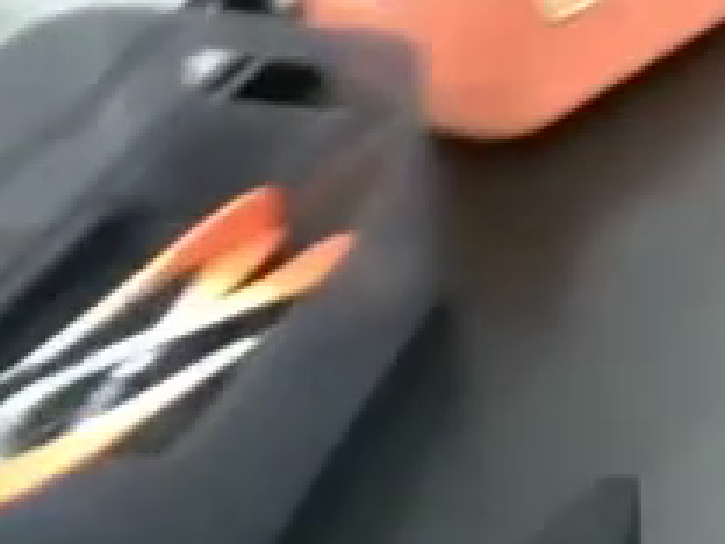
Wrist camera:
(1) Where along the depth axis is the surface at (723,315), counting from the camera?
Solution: 345 millimetres
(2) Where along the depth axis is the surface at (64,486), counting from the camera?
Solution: 247 millimetres
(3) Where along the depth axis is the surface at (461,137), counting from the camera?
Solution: 460 millimetres
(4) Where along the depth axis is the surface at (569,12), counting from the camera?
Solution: 414 millimetres
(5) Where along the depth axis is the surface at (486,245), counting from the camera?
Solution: 402 millimetres
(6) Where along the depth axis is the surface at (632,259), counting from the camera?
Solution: 377 millimetres
